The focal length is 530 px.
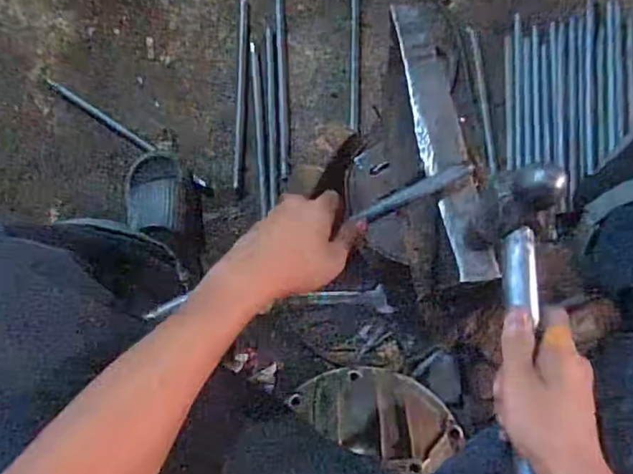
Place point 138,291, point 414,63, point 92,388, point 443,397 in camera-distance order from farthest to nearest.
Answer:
point 443,397, point 138,291, point 414,63, point 92,388

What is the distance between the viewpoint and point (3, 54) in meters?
0.904

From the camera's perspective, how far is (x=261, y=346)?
0.846 metres

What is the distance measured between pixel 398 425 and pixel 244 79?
59.9cm

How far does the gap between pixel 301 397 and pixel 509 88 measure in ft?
2.010

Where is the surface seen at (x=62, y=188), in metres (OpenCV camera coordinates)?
(-0.419, -0.080, 0.868)

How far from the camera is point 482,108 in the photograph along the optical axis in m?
0.888

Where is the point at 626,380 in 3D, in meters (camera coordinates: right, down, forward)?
(0.407, 0.189, 0.703)

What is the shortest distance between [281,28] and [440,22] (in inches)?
10.82

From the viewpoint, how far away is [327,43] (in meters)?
0.912

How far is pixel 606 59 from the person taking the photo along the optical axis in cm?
88.0

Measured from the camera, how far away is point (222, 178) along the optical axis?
86.6 cm

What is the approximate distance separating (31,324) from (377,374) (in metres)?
0.467

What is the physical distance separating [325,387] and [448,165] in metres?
0.423

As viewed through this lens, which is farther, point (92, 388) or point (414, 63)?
point (414, 63)

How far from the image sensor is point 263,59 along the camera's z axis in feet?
2.970

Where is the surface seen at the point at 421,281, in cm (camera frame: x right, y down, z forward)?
(16.4, 7.0, 83.6)

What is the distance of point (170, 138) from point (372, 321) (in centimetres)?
44.7

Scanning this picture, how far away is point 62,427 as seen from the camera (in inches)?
12.37

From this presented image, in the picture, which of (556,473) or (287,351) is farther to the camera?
(287,351)

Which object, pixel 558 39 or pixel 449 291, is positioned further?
pixel 558 39

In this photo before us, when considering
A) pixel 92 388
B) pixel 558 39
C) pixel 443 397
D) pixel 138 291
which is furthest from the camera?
pixel 558 39

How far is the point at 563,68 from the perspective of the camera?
895 mm
